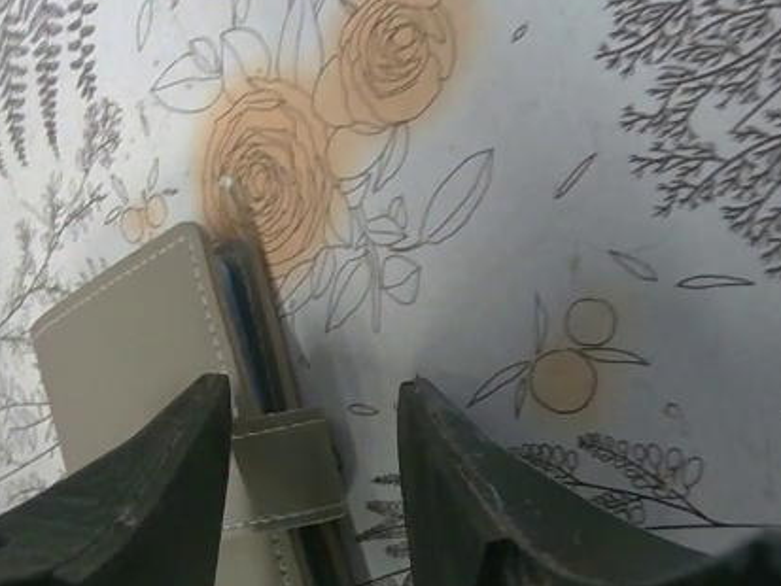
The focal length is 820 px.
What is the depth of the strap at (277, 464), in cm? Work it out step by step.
True size ~ 2.1 cm
Edge pixels: (271, 415), (285, 527)
Apparent size = sqrt((285 - 271)**2 + (527 - 415)**2) = 113 px
Depth = focal length * true size / apparent size = 820 * 2.1 / 113 = 15.2 cm
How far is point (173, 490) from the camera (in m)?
0.09
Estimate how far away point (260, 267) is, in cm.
17.7
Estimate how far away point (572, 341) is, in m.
0.13
